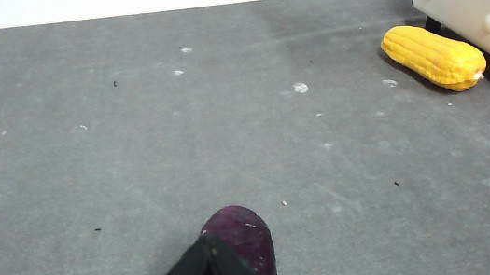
Does the yellow bumpy corn cob at (x=432, y=55) measure less than 6.3 centimeters from side to side?
Answer:
Yes.
